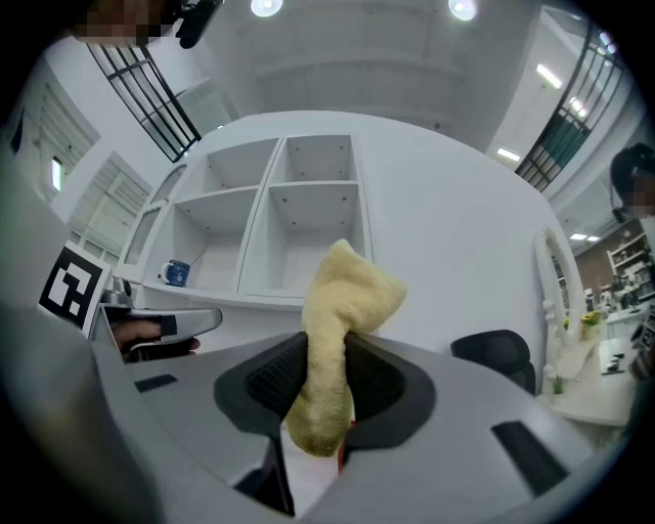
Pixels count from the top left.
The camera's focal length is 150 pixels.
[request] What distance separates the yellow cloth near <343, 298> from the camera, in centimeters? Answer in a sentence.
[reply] The depth of the yellow cloth near <343, 298> is 11.0 cm.
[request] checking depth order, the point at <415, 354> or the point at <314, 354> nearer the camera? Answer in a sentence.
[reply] Looking at the point at <415, 354> and the point at <314, 354>, the camera sits closer to the point at <415, 354>.
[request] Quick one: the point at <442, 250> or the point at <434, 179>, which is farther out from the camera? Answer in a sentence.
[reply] Of the point at <434, 179> and the point at <442, 250>, the one with the larger depth is the point at <434, 179>.
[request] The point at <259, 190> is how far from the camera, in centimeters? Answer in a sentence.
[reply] The distance between the camera and the point at <259, 190> comes out to 40.7 cm.
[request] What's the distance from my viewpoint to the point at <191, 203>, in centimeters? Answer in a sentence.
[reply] In camera coordinates, the point at <191, 203> has a depth of 44.1 cm.
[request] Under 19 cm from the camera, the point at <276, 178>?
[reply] no
